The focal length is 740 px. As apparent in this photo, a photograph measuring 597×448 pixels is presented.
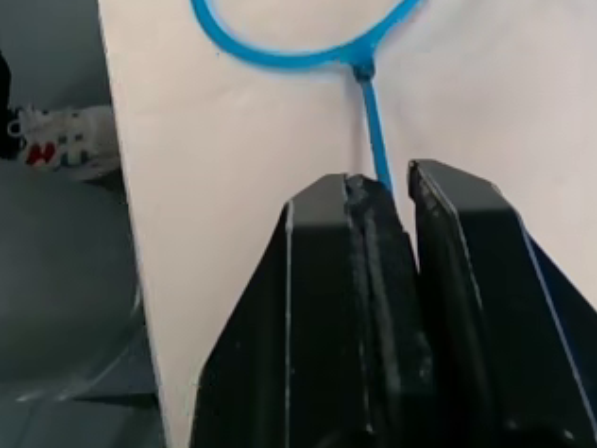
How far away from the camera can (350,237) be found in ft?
0.233

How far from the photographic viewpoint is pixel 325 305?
0.211 feet

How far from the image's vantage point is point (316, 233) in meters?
0.072

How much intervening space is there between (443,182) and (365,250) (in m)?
0.017

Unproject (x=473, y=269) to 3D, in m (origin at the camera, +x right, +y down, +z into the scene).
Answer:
(0.016, 0.004, 0.067)

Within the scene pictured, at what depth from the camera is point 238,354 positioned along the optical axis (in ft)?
0.213

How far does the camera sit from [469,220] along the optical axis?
0.235ft

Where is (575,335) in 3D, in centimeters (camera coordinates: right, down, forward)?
(2.4, 0.9, 6.3)

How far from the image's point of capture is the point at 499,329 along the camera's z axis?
0.205 feet

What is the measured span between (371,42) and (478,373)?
108 mm

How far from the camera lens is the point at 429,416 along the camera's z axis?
0.063m

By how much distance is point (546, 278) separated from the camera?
2.65 inches

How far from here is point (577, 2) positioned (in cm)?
15.8

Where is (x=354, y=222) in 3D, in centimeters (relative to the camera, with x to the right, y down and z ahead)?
(0.6, 0.0, 7.4)
